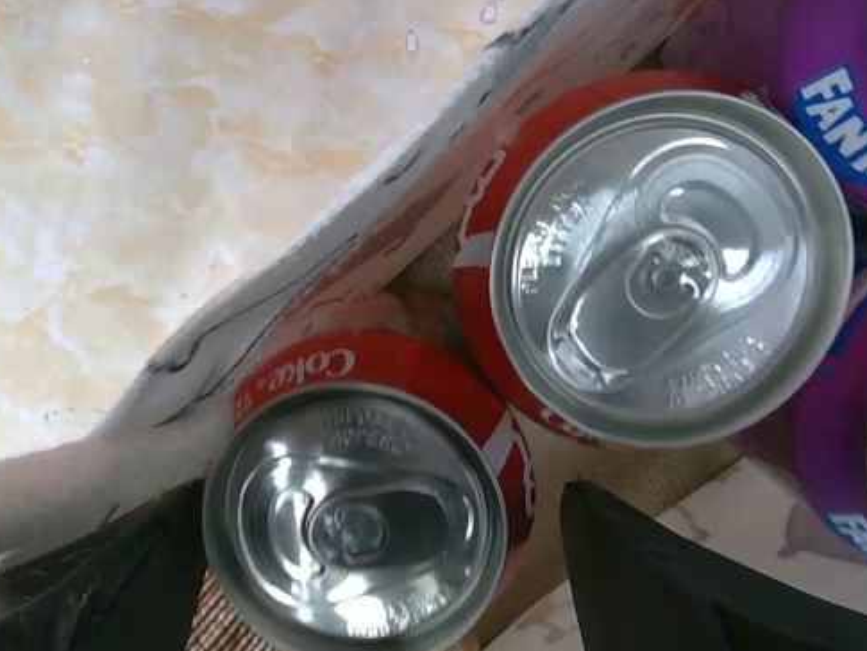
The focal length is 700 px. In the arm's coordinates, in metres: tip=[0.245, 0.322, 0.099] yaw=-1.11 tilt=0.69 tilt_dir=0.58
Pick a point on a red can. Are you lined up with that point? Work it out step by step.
Red can: pixel (535, 135)
Spot straight below the gripper: (388, 494)
Error right in the image ≈ 0.025 m
Error up in the image ≈ 0.068 m
Image right, in the arm's axes = (cos(yaw), sin(yaw)) = (cos(-1.11), sin(-1.11)) = (0.445, -0.896)
Image up, in the arm's axes = (-sin(yaw), cos(yaw)) = (0.896, 0.445)
Move = error right × image right + error up × image up = 0.025 × (0.445, -0.896) + 0.068 × (0.896, 0.445) = (0.072, 0.008) m
New position = tip + move = (0.245, 0.322) + (0.072, 0.008) = (0.317, 0.330) m
Length of the move = √(0.072² + 0.008²) = 0.072 m
Lined up (within 0.02 m)? 0.072 ≥ 0.02, so no
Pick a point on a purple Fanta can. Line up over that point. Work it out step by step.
Purple Fanta can: pixel (860, 52)
Spot straight below the gripper: (388, 494)
Error right in the image ≈ 0.071 m
Error up in the image ≈ 0.078 m
Image right, in the arm's axes = (cos(yaw), sin(yaw)) = (cos(-1.11), sin(-1.11)) = (0.445, -0.896)
Image up, in the arm's axes = (-sin(yaw), cos(yaw)) = (0.896, 0.445)
Move = error right × image right + error up × image up = 0.071 × (0.445, -0.896) + 0.078 × (0.896, 0.445) = (0.101, -0.029) m
New position = tip + move = (0.245, 0.322) + (0.101, -0.029) = (0.346, 0.293) m
Length of the move = √(0.101² + (-0.029)²) = 0.105 m
Already lined up (within 0.02 m)? 0.105 ≥ 0.02, so no
